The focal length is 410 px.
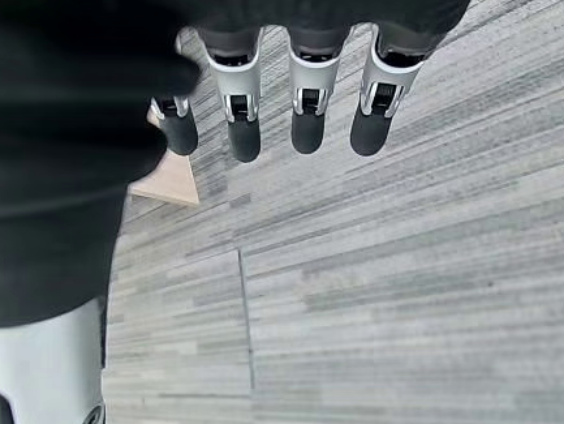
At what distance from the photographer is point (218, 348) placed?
87.7 centimetres

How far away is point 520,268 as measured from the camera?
0.581 m

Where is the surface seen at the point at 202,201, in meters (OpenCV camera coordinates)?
(-0.188, -0.025, 0.960)

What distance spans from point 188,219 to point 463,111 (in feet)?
2.011

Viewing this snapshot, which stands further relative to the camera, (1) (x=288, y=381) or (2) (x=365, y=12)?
(1) (x=288, y=381)

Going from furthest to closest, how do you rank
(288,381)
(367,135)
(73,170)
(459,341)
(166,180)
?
(166,180), (288,381), (459,341), (367,135), (73,170)

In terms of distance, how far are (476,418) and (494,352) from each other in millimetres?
95

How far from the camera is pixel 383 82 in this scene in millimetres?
143

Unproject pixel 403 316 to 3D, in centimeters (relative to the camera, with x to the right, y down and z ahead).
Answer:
(18.7, 16.3, 66.0)

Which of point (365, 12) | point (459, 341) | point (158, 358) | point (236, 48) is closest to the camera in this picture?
point (365, 12)

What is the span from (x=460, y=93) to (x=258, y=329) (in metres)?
0.535

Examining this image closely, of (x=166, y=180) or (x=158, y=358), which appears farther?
(x=158, y=358)

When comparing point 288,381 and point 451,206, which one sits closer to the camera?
point 451,206

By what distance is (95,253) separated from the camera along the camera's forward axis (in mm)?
61

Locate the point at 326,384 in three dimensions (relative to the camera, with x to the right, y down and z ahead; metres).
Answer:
(0.077, 0.302, 0.719)

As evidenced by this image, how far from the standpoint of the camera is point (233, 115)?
0.553 feet

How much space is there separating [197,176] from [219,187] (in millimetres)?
84

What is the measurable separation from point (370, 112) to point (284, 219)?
2.131 feet

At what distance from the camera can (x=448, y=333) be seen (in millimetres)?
619

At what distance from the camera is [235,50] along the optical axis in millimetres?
108

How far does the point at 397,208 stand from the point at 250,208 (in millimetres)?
308

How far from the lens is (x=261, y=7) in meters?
0.070

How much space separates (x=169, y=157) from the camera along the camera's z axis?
2.995ft
